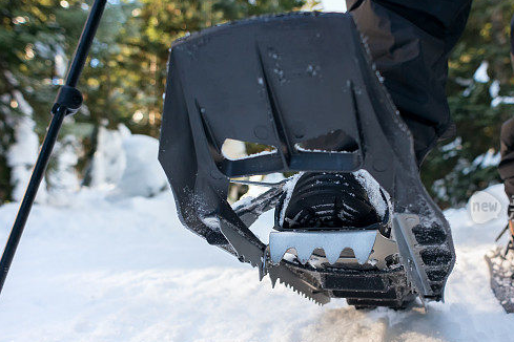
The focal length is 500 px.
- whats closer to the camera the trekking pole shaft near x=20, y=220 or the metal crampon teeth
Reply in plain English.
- The metal crampon teeth is closer.
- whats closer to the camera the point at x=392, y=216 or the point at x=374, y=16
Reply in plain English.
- The point at x=392, y=216 is closer.
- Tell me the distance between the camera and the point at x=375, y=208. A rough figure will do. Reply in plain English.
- 18 in or so.
